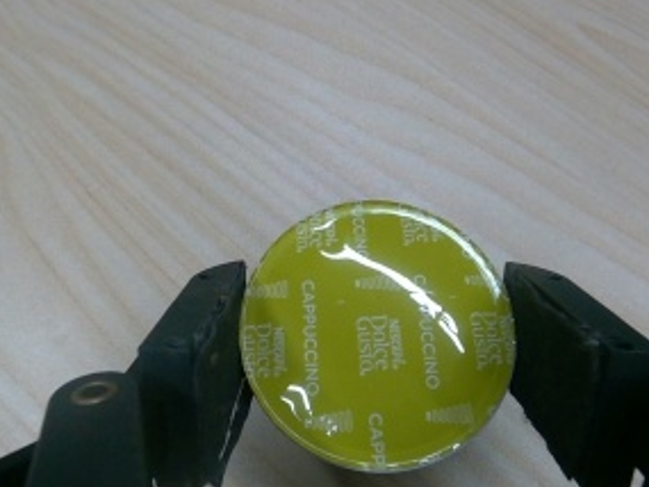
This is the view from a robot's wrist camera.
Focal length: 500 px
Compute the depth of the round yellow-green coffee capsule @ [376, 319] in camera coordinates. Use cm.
8.0 centimetres, roughly.
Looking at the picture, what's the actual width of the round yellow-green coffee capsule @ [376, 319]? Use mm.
That'd be about 44 millimetres.
